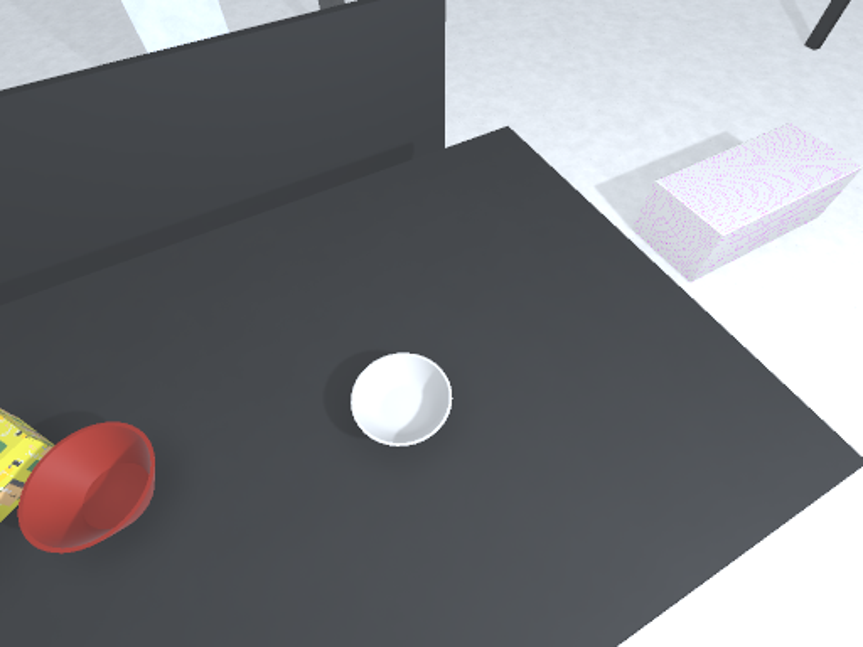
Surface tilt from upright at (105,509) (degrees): 90°
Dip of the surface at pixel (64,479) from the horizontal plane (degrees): 63°
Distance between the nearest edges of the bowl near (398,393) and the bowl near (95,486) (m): 0.19 metres
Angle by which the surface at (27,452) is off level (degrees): 90°
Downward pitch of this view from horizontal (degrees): 56°
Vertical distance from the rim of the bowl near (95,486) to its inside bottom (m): 0.05 metres
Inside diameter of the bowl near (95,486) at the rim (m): 0.11 metres
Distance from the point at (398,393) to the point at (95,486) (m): 0.33 metres
